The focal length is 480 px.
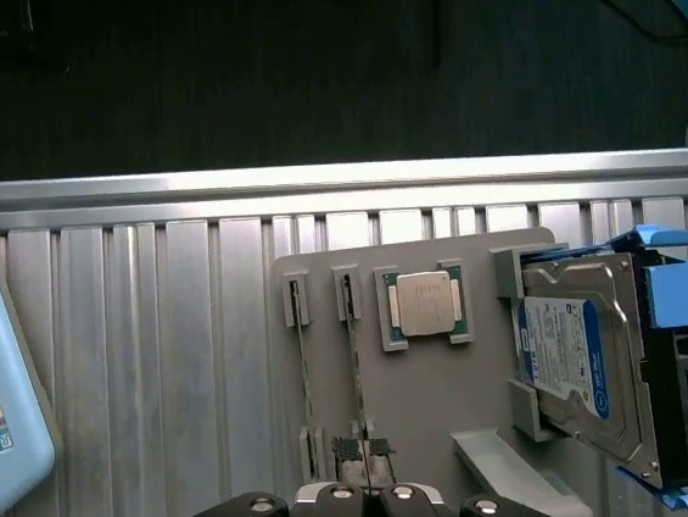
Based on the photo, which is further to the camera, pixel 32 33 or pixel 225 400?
pixel 32 33

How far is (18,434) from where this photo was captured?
1.004ft

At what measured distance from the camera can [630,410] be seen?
0.212 metres

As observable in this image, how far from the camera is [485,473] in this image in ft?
0.906

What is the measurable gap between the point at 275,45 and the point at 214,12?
18.2 cm

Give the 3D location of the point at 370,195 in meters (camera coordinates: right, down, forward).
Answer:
(0.020, -0.047, 0.362)

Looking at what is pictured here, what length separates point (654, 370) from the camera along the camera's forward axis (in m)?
0.200

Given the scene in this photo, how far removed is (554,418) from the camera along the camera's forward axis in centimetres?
28.8

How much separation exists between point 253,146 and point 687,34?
1186 millimetres

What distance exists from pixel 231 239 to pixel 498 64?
1.128m

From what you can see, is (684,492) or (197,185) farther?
(197,185)

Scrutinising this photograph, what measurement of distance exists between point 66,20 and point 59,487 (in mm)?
1287

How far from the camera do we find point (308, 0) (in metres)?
1.250

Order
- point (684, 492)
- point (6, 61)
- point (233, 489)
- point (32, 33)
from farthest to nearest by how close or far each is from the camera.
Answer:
point (6, 61), point (32, 33), point (233, 489), point (684, 492)

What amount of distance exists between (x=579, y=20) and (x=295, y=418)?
4.471 ft

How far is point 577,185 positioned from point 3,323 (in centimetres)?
41.9

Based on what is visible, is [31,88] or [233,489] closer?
[233,489]

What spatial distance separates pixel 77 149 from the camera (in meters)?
1.194

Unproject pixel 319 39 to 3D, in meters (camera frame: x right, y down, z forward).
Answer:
(-0.063, -0.563, 1.240)

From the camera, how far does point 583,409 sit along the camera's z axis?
251 millimetres

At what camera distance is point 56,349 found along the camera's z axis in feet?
1.149

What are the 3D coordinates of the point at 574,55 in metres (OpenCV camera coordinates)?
(0.603, -0.531, 1.263)

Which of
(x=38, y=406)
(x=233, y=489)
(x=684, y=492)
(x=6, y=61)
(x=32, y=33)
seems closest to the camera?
(x=684, y=492)
